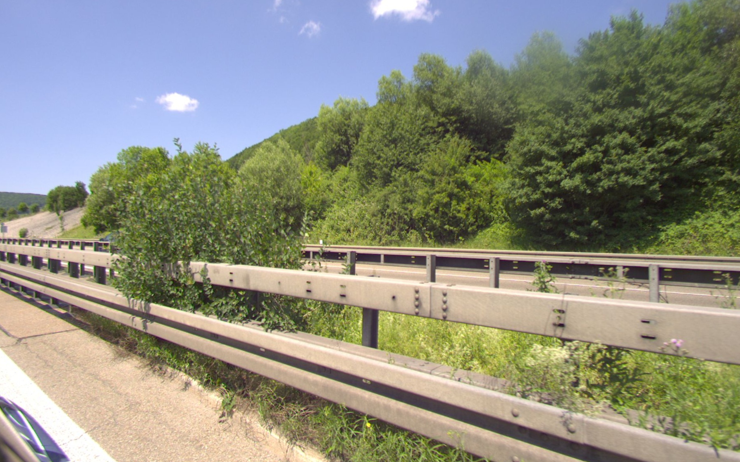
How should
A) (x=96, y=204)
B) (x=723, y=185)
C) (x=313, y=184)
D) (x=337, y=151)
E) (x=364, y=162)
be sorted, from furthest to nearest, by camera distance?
1. (x=96, y=204)
2. (x=337, y=151)
3. (x=313, y=184)
4. (x=364, y=162)
5. (x=723, y=185)

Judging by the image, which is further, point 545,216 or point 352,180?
point 352,180

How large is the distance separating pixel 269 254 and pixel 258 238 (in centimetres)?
20

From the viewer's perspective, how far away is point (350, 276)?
6.42 meters

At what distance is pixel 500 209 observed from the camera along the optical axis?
1027 inches

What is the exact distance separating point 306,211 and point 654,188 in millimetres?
19346

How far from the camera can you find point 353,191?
125 feet

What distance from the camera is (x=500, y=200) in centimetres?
2290

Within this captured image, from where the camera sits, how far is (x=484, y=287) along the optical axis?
445 inches

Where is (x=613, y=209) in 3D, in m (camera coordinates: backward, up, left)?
(-21.40, 1.04, -12.38)

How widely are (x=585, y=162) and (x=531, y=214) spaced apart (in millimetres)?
3672

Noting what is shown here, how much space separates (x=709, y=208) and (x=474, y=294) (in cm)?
1650

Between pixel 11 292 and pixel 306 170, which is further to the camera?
pixel 306 170

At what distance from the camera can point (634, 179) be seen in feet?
61.3

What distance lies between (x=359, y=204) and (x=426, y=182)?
18.8 ft

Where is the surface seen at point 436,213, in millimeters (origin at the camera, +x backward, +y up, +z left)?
(-27639, 1170, -4407)

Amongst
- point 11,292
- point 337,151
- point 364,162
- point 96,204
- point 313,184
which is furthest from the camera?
point 96,204

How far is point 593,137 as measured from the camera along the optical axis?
2064 cm

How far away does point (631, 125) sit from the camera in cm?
1944

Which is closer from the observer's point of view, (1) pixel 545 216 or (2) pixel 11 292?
(2) pixel 11 292

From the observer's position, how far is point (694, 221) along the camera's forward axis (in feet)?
63.3

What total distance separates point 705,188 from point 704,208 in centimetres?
123

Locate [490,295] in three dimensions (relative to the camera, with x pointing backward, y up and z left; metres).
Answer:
(-9.75, -1.46, -2.79)
